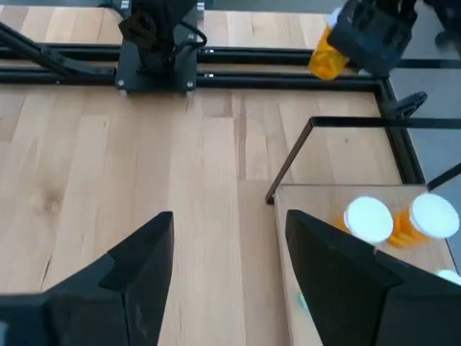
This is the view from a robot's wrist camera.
Input: Estimate the distance between the camera and the bottle at (328,61). Use millimeters. Number only.
Output: 346
Input: Is the white cap at (369,221) sitting left or right of the fingertips?
Output: right
Input: What distance along the pointing axis separates the jaws from the white cap at (369,221), in millimeters? Number only.
Output: 167
Input: In the wrist image, what vertical offset does the bottle at (328,61) have from the end effector's pointing axis, in millimeters? Number only. Count up as positive.
Output: 48
